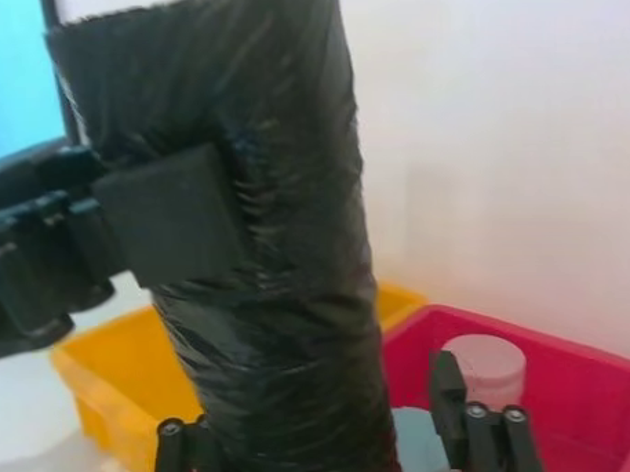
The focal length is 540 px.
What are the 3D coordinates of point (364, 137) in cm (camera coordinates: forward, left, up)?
(50.0, -4.5, 9.0)

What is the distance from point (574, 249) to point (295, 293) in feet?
1.168

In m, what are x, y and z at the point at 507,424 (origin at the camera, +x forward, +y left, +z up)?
(0.127, -0.046, -0.045)

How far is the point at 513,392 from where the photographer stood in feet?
1.013

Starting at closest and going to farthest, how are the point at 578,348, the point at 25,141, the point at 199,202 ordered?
1. the point at 199,202
2. the point at 578,348
3. the point at 25,141

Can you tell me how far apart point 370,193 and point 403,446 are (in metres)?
0.295

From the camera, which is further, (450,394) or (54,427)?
(54,427)

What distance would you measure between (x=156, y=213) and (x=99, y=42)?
0.027 m

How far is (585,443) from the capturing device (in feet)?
1.144

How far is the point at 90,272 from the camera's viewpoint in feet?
0.318

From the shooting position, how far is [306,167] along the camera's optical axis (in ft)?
0.275

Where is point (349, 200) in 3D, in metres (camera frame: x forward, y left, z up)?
(0.092, -0.006, 0.006)

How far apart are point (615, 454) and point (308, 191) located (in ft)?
1.150

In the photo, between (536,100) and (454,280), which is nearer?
(536,100)

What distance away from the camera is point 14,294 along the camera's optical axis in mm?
83

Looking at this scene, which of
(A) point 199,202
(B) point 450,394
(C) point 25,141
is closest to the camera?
(A) point 199,202

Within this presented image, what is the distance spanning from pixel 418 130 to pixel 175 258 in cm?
39.2

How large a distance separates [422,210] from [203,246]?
0.398 metres

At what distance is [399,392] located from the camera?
1.291 feet

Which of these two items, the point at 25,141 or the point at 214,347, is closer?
the point at 214,347

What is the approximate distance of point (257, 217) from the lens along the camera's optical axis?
8.4cm

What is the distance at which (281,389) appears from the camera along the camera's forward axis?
10.4 cm

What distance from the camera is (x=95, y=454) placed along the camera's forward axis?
1.225 ft
